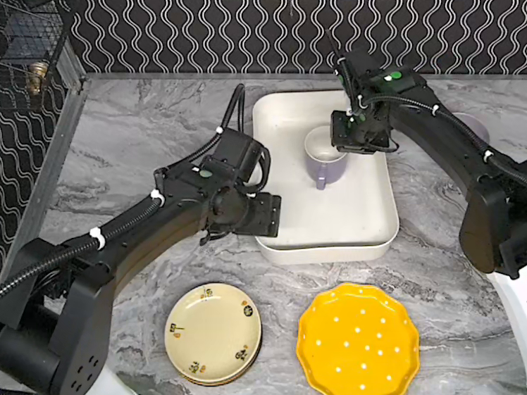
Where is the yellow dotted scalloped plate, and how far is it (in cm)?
(363, 328), 85.9 cm
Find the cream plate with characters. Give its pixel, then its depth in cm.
(210, 318), 85.5 cm
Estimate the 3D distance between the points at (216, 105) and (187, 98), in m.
0.070
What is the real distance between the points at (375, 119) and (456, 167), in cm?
15.4
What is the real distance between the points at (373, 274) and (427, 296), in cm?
9.7
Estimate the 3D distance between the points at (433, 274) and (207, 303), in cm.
39.6
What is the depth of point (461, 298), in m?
0.903
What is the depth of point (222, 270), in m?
0.933
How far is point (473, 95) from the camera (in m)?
1.195
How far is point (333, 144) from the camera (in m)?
0.896
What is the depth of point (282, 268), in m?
0.933
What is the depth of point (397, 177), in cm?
105.9
